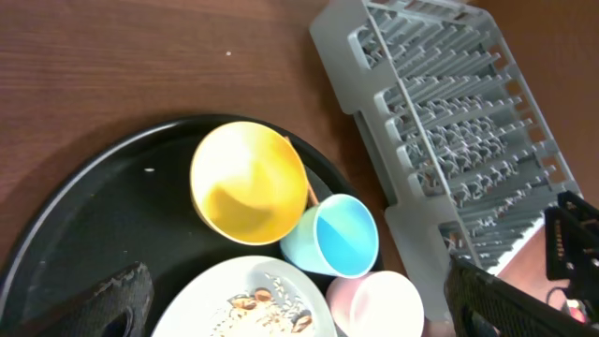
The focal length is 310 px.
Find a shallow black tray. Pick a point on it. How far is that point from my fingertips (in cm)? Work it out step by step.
Where the fingertips would meet: pixel (297, 276), depth: about 9.5 cm
Shallow black tray: pixel (117, 219), depth: about 26.1 cm
Ahead = object depth - fingertip depth = 26.1 - 9.5 = 16.6 cm
Right of the fingertips: about -15.7 cm
Down from the fingertips: about 1.0 cm
Straight-line distance = sqrt(ahead^2 + right^2 + down^2) = sqrt(16.6^2 + (-15.7)^2 + 1.0^2) = 22.9 cm
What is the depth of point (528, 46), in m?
0.816
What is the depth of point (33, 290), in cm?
21.9
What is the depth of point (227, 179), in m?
0.324
